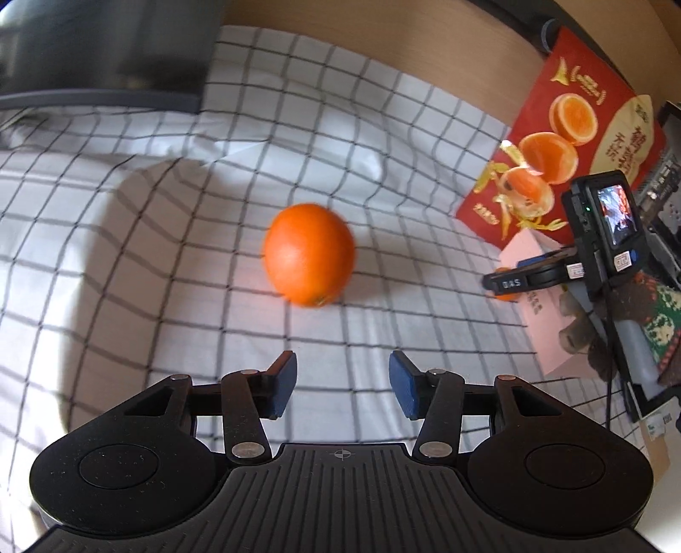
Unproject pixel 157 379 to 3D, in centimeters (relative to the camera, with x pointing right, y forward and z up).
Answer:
(-11.7, 17.3, -6.3)

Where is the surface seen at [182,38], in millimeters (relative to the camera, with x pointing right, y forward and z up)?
(-130, 180, 200)

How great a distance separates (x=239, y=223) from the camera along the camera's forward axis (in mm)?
289

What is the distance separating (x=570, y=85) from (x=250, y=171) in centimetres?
42.0

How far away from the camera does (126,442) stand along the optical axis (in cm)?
5.4

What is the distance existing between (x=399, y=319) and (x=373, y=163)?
191 millimetres

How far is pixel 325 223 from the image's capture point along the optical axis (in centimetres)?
21.9

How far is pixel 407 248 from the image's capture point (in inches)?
14.17

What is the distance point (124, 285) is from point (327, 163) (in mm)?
246

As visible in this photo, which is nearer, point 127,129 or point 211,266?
point 211,266

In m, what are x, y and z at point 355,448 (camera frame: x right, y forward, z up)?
(0.003, 0.062, -0.036)

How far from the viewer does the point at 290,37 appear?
29.7cm

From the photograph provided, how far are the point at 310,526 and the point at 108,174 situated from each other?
27.9cm

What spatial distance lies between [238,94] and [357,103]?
0.154 meters

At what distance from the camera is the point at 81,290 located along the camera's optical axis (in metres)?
0.153

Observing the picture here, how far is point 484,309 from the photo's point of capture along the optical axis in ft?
1.111

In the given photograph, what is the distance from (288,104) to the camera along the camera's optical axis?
317 millimetres

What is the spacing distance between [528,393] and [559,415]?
0.016m

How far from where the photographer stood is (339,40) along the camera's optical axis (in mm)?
308

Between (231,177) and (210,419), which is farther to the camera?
(231,177)

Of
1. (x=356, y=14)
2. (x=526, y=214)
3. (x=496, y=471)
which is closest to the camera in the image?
(x=496, y=471)

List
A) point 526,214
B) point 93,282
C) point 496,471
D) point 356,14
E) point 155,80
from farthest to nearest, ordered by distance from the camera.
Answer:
point 526,214
point 356,14
point 155,80
point 93,282
point 496,471

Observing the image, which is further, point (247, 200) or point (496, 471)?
point (247, 200)
